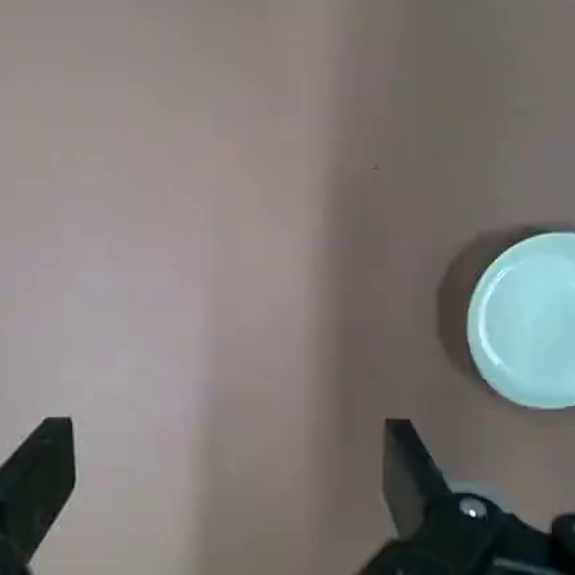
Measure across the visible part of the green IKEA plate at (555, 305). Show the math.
Actual size ≈ 20.0 cm
Edge pixels: (555, 233), (555, 408)
Size in pixels = 408 - 233 = 175 px
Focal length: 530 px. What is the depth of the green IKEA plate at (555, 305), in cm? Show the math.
Depth = focal length × actual size / size in pixels = 530 × 20.0 / 175 = 60.6 cm
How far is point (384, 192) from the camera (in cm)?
59.4
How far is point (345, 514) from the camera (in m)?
0.623
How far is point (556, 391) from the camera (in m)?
0.606
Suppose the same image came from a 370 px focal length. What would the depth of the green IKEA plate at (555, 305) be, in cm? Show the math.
Depth = focal length × actual size / size in pixels = 370 × 20.0 / 175 = 42.3 cm
